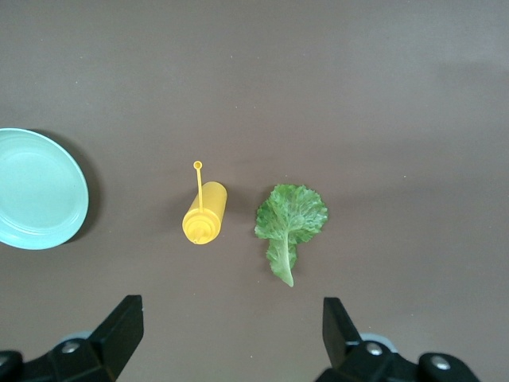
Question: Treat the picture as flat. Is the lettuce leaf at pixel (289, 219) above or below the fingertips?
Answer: In the picture, the lettuce leaf at pixel (289, 219) is above the fingertips.

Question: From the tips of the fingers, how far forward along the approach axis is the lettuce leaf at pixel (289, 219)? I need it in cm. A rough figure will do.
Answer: Around 35 centimeters to go.

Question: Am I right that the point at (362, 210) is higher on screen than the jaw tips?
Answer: Yes.

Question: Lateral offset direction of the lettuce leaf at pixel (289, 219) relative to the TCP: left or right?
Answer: That's right.

